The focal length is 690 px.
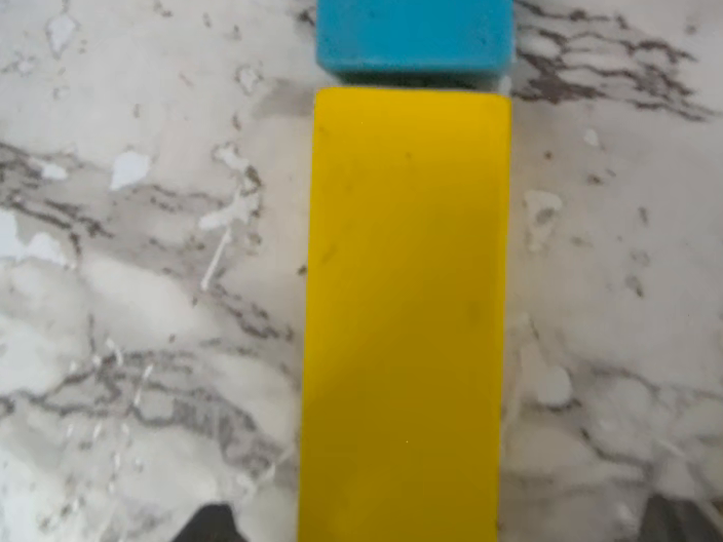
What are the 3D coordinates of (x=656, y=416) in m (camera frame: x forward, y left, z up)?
(0.116, -0.050, -0.022)

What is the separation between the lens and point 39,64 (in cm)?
12.2

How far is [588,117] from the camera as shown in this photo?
0.111 m

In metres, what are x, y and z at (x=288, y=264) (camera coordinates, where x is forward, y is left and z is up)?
(0.121, 0.012, 0.002)

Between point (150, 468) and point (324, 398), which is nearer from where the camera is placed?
point (324, 398)

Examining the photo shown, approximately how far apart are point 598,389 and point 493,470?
0.025m

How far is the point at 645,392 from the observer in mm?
116

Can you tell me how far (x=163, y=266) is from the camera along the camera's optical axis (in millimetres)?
123

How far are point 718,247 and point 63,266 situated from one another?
11.2 cm

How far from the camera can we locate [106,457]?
0.129m

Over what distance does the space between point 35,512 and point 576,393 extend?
9.4 cm

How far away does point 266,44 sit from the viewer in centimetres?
11.6

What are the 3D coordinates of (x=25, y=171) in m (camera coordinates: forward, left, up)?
(0.124, 0.057, 0.017)

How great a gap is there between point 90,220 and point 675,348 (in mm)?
102

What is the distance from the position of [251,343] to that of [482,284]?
4.3cm

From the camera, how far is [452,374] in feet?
0.343

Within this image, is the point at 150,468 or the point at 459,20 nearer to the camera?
the point at 459,20

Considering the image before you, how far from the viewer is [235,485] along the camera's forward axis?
0.127 metres

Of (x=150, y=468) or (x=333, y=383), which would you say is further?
(x=150, y=468)

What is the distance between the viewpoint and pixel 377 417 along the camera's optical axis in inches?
4.20

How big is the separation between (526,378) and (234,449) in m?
0.051
